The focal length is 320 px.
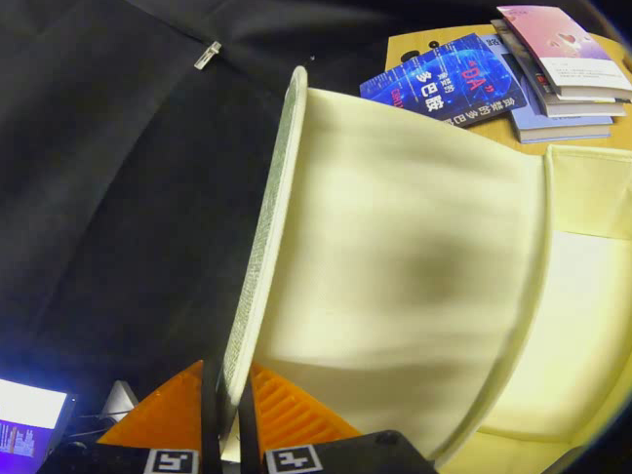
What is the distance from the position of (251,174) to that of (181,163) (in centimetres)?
19.2

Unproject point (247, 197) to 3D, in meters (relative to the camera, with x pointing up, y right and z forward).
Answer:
(0.117, -0.174, 0.804)

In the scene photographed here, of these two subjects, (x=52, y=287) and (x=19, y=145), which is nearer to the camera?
(x=19, y=145)

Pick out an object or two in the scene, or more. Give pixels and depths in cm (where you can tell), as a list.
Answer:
- box (607, 281)
- pale lid (402, 261): 17.1 cm

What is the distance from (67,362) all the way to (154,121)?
2.246ft

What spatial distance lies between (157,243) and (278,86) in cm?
58.4

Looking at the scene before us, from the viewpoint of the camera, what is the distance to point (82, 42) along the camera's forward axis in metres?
0.433

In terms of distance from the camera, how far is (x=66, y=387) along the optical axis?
0.514m

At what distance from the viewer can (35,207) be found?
446mm

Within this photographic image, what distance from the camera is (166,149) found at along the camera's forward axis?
63.5 centimetres

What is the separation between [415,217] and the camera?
0.574 ft

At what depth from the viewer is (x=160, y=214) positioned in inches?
25.59

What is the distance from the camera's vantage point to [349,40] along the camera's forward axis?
67.4 cm

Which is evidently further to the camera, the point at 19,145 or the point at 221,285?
the point at 221,285

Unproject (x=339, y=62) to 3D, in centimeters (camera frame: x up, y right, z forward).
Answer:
(53.5, 10.0, 75.7)

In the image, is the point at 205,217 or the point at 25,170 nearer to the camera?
the point at 25,170

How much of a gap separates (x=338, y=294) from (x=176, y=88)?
2.337 ft

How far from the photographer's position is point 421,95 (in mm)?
438
